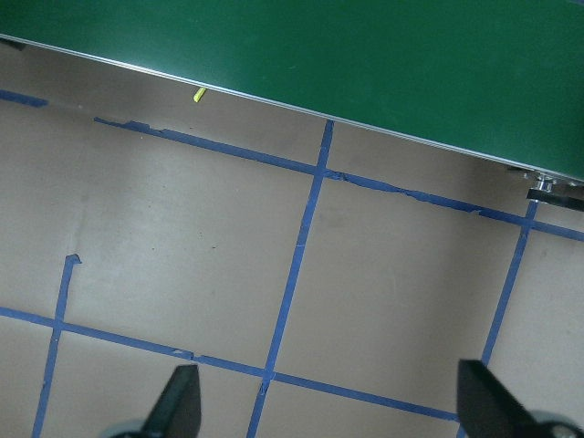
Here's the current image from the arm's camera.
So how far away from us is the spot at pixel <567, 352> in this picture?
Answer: Around 48.1 centimetres
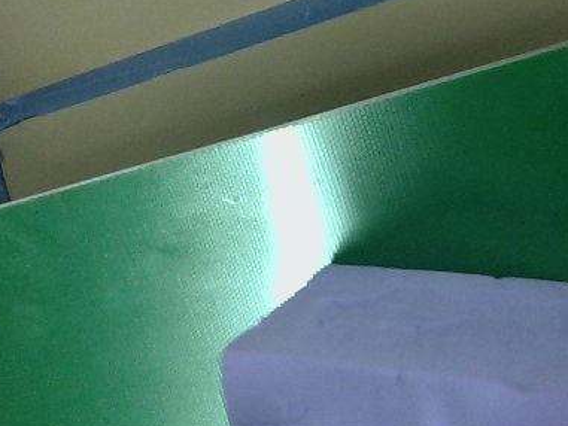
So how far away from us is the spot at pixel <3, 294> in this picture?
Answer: Around 20.8 centimetres
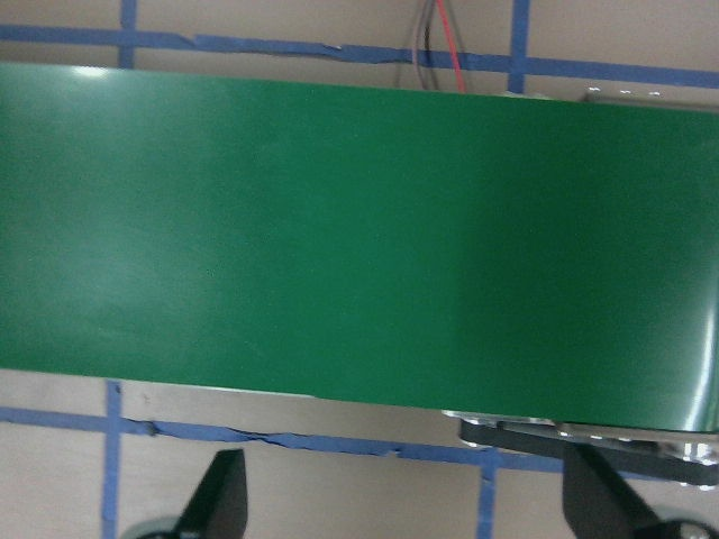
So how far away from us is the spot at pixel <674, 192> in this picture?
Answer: Around 24.6 centimetres
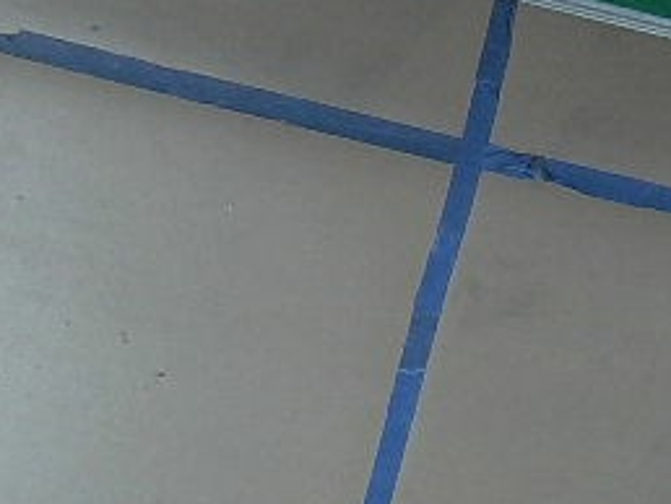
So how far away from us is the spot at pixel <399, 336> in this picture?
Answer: Around 45.7 centimetres
